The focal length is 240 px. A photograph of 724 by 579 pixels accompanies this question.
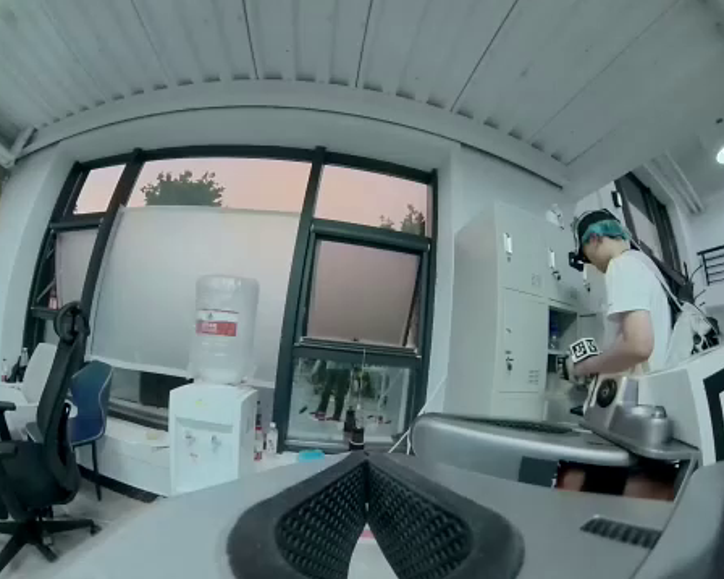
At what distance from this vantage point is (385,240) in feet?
5.755

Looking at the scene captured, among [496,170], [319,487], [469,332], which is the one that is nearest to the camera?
[319,487]

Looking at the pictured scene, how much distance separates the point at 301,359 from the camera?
153.7 centimetres

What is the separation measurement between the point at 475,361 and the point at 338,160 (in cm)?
180.4

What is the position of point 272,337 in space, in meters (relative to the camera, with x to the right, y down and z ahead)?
(-0.599, 0.306, 1.541)

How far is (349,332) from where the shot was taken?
1.693 meters

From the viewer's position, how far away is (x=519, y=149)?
182.8cm

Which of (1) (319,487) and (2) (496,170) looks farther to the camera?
(2) (496,170)

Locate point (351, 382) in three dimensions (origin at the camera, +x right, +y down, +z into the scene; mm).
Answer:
(-75, 649, 1617)

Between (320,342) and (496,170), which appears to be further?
(496,170)

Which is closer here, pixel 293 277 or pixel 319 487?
pixel 319 487

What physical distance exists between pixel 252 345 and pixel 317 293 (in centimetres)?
74.5

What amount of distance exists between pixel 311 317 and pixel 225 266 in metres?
0.721

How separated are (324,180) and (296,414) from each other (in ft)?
5.821

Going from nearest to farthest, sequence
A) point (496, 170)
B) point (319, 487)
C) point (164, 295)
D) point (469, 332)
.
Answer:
point (319, 487)
point (469, 332)
point (164, 295)
point (496, 170)

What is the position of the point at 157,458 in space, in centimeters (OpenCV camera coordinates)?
(-116.9, 89.8, 92.0)

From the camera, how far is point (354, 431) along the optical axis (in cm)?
127.1

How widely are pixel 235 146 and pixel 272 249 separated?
107.0 centimetres

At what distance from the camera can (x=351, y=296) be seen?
68.59 inches

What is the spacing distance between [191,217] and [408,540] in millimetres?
2211

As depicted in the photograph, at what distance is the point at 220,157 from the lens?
6.074 ft

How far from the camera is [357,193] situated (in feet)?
6.309

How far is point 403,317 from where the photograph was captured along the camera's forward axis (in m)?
1.776
